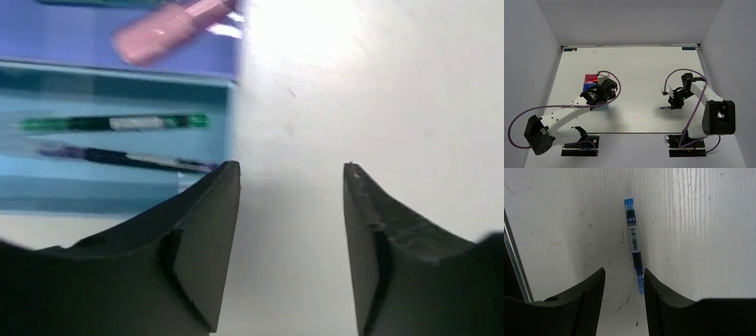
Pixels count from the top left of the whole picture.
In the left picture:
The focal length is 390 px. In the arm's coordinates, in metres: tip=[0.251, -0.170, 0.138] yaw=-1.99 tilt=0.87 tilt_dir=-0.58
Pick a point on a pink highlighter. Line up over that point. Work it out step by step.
Pink highlighter: pixel (172, 33)
Going straight down, the gripper lands at: (262, 145)
Offset right in the picture ≈ -0.059 m
Offset up in the picture ≈ 0.072 m
Picture right, in the arm's axes = (cos(yaw), sin(yaw)) = (cos(-1.99), sin(-1.99)) = (-0.407, -0.913)
Picture up, in the arm's axes = (-sin(yaw), cos(yaw)) = (0.913, -0.407)
Move = offset right * picture right + offset up * picture up = -0.059 * (-0.407, -0.913) + 0.072 * (0.913, -0.407) = (0.090, 0.025) m
Goal = tip + move = (0.251, -0.170) + (0.090, 0.025) = (0.341, -0.145) m
Distance to move = sqrt(0.090^2 + 0.025^2) = 0.093 m
Lined up already (within 0.02 m)? 0.093 >= 0.02, so no
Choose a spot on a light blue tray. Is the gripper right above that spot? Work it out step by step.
Light blue tray: pixel (103, 188)
Going straight down, the gripper lands at: (262, 145)
Offset right in the picture ≈ -0.105 m
Offset up in the picture ≈ -0.027 m
Picture right, in the arm's axes = (cos(yaw), sin(yaw)) = (cos(-1.99), sin(-1.99)) = (-0.407, -0.913)
Picture up, in the arm's axes = (-sin(yaw), cos(yaw)) = (0.913, -0.407)
Move = offset right * picture right + offset up * picture up = -0.105 * (-0.407, -0.913) + (-0.027) * (0.913, -0.407) = (0.018, 0.107) m
Goal = tip + move = (0.251, -0.170) + (0.018, 0.107) = (0.269, -0.063) m
Distance to move = sqrt(0.018^2 + 0.107^2) = 0.109 m
Lined up (within 0.02 m)? 0.109 >= 0.02, so no
